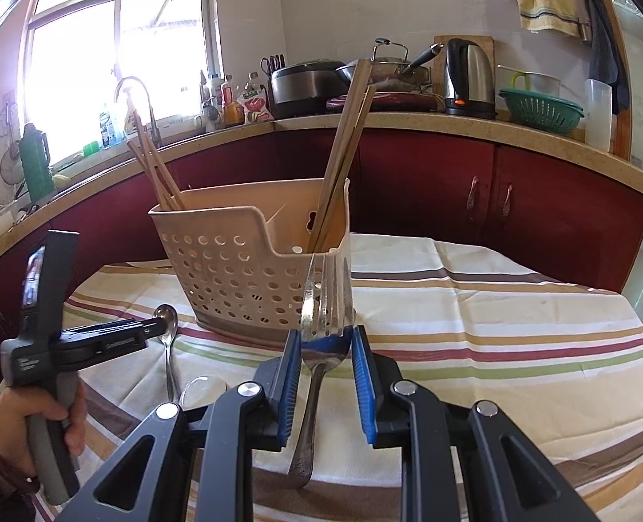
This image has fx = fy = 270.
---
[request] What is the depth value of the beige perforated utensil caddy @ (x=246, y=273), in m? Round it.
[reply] Approximately 0.22 m
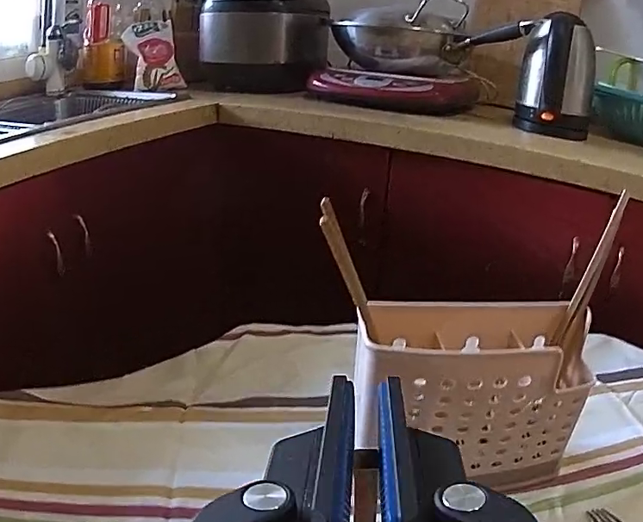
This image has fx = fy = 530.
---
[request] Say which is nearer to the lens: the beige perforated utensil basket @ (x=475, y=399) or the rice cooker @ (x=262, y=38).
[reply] The beige perforated utensil basket
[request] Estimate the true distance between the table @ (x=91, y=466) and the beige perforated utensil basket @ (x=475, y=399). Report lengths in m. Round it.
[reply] Approximately 0.32 m
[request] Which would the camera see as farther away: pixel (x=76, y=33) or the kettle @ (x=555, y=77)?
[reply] Pixel (x=76, y=33)
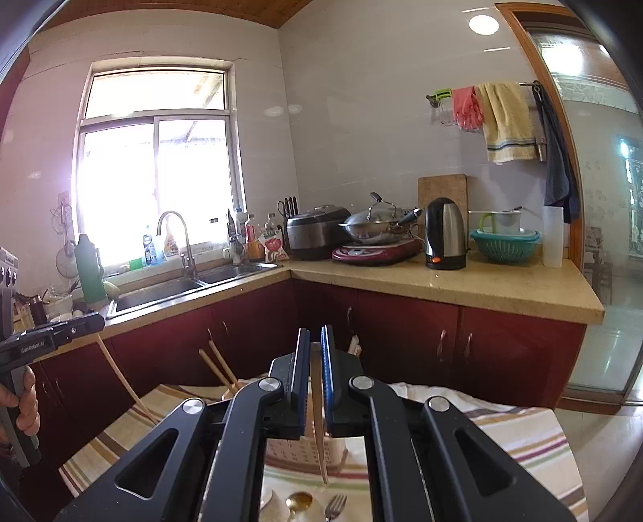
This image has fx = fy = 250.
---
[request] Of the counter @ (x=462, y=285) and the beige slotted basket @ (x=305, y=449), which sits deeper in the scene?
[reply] The counter
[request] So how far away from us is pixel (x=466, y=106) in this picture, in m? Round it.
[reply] Approximately 0.68 m
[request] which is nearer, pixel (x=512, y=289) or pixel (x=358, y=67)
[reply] Pixel (x=512, y=289)
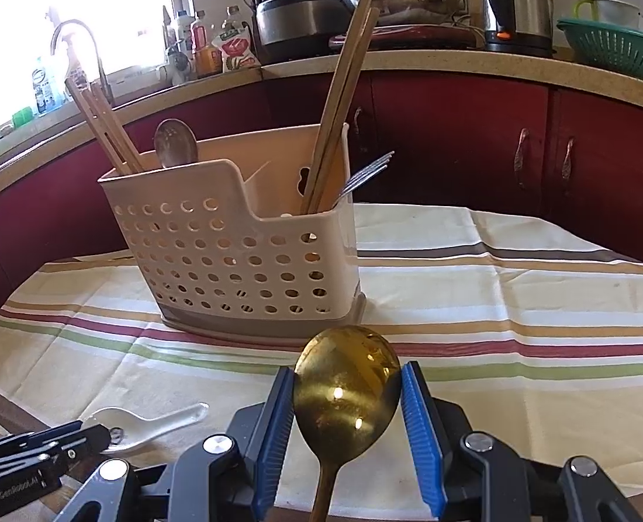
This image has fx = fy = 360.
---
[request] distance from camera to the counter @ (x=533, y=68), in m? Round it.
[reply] Approximately 0.41 m
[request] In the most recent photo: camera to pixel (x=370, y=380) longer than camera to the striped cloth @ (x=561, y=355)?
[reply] No
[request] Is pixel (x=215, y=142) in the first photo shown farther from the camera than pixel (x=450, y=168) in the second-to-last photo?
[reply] No
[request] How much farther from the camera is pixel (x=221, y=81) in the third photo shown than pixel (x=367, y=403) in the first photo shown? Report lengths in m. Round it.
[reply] 1.29 m
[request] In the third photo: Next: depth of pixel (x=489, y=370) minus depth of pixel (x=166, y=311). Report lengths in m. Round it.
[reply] Approximately -0.21 m
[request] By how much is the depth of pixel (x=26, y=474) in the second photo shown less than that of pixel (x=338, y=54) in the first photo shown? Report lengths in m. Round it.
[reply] 0.75 m
